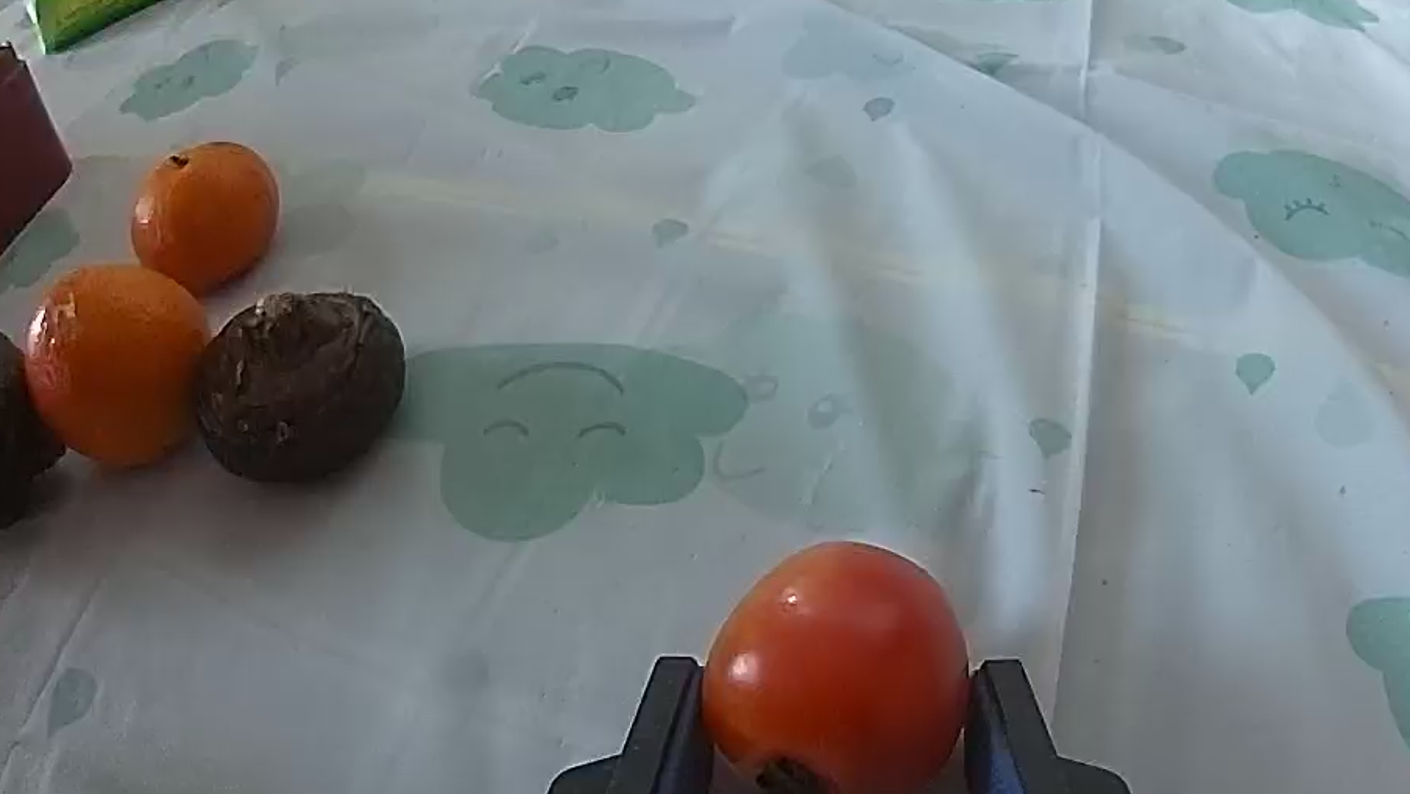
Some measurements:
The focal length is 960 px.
### If a person described the red tomato at pixel column 832, row 693 as being to the left of the dark fruit at pixel column 303, row 376 here, did they make an error?
Yes

### If the camera were level and pointing due north, would the dark fruit at pixel column 303, row 376 be toward the west or east?
West

